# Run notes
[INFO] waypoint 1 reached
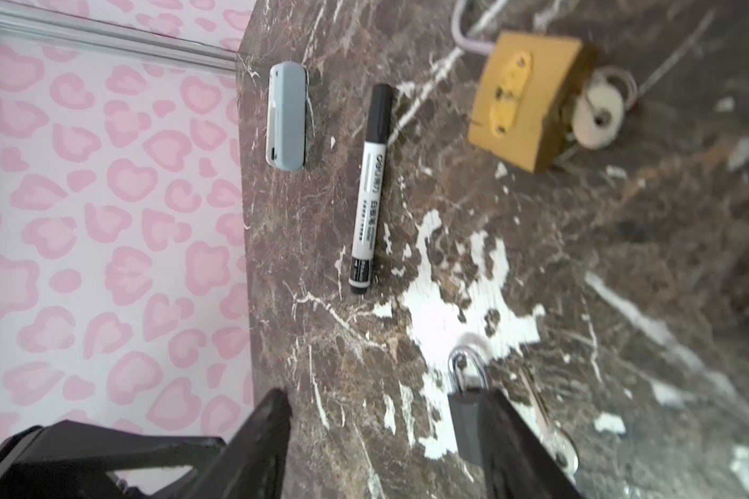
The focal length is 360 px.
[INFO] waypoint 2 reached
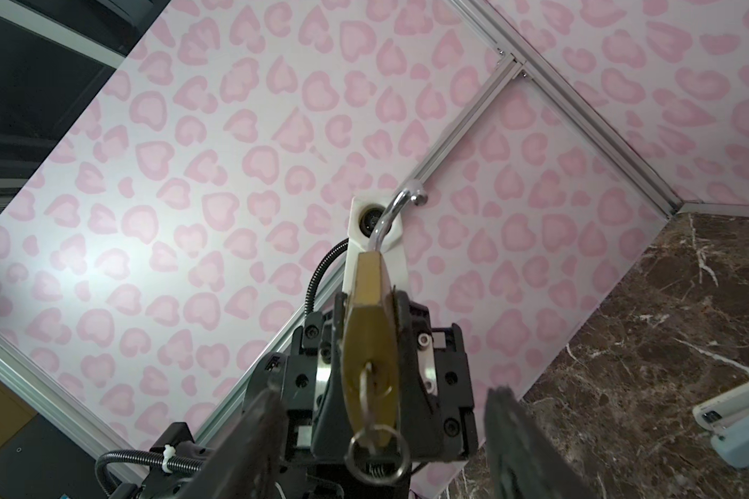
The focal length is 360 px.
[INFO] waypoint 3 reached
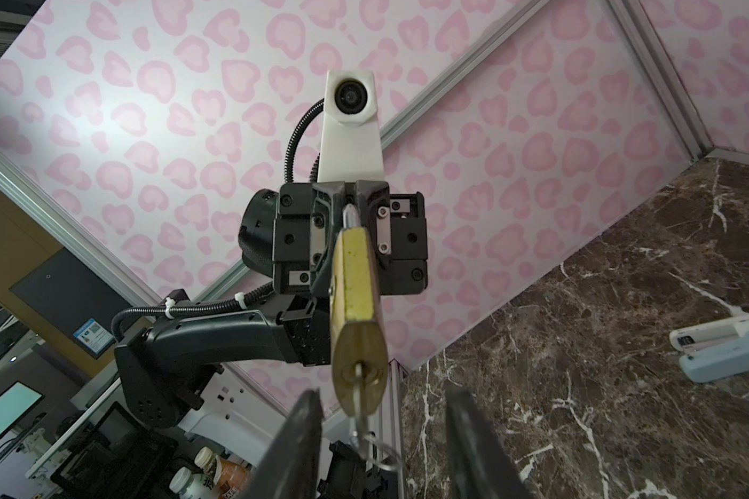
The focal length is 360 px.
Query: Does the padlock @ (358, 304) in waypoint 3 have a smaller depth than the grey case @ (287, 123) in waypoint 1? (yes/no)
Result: Yes.
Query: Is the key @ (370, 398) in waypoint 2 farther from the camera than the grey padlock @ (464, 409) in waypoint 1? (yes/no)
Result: No.
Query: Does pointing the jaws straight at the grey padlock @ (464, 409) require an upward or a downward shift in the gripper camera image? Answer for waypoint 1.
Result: down
